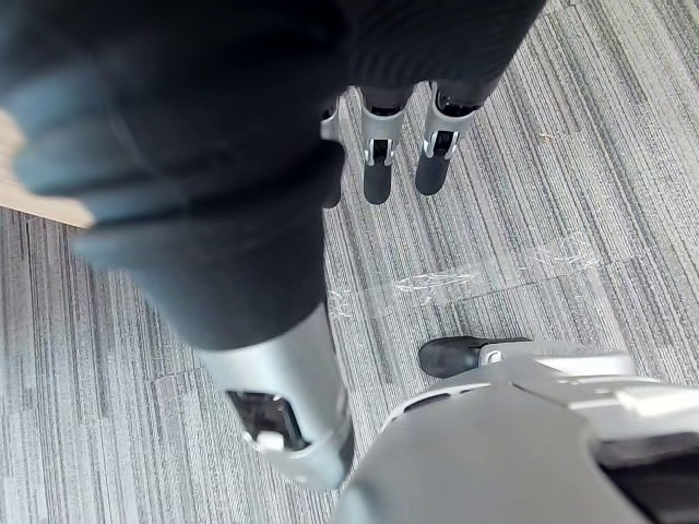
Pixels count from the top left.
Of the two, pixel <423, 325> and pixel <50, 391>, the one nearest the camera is pixel <423, 325>.
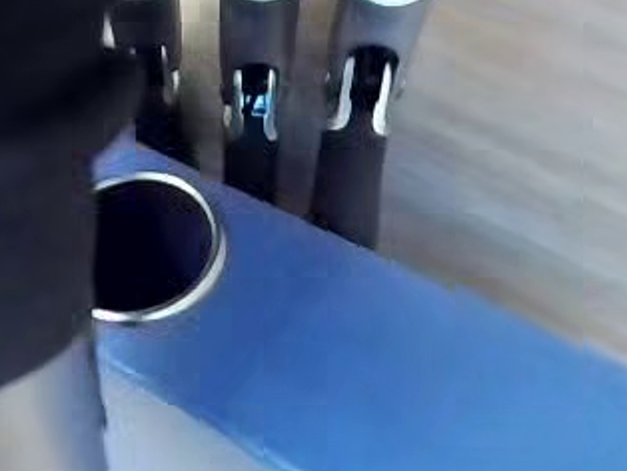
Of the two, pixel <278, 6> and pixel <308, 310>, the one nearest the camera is pixel <308, 310>.
